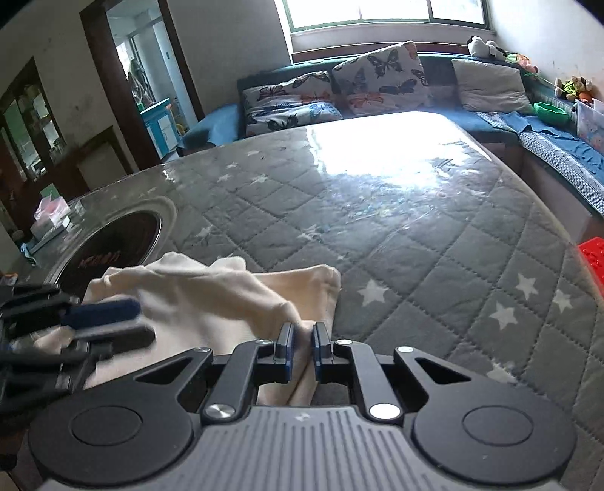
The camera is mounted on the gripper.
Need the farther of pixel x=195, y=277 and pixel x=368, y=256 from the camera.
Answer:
Pixel x=368, y=256
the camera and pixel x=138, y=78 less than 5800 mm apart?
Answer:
Yes
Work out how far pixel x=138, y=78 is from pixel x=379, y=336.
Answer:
4389 mm
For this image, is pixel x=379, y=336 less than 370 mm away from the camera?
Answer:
Yes
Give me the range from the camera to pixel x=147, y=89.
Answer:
3081 mm
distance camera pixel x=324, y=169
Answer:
368 mm
